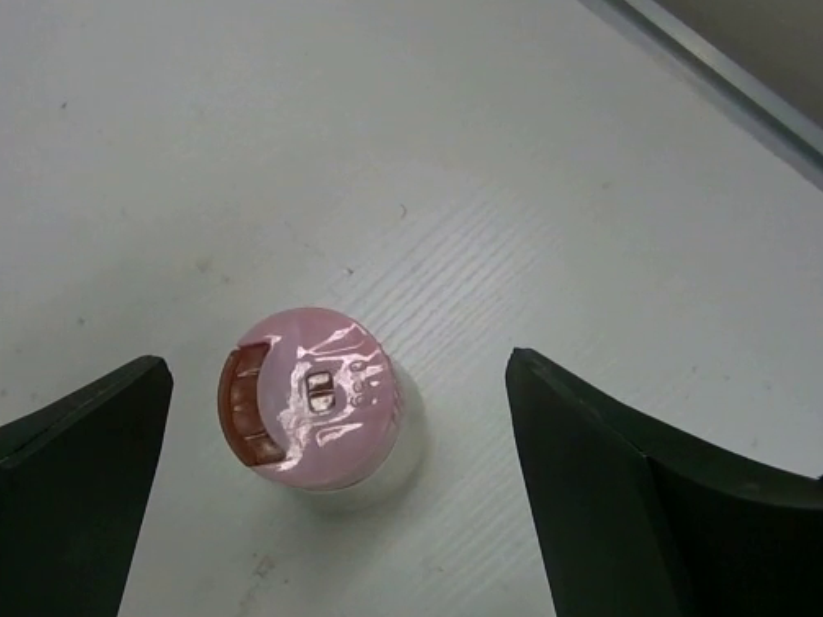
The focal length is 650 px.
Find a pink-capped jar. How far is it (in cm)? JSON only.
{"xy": [316, 408], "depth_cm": 16.2}
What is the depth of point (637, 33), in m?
0.312
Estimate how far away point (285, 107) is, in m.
0.316
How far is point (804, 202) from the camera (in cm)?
27.8
